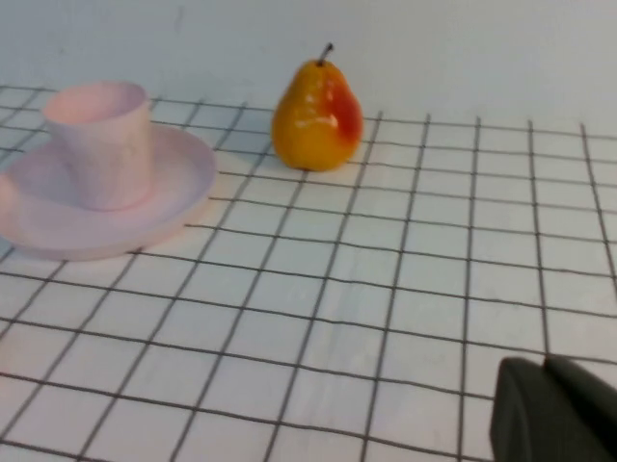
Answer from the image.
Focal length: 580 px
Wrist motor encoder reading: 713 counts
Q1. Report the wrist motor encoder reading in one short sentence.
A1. The wrist motor encoder reads 713 counts.

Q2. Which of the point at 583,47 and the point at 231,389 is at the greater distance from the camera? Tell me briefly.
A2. the point at 583,47

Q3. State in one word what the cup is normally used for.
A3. Drinking

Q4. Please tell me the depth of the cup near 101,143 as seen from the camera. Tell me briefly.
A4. About 42 centimetres from the camera.

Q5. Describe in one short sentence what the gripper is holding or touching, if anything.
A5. The gripper isn't holding anything.

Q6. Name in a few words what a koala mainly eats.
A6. Eucalyptus leaves

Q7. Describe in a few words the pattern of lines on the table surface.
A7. A grid of dark lines

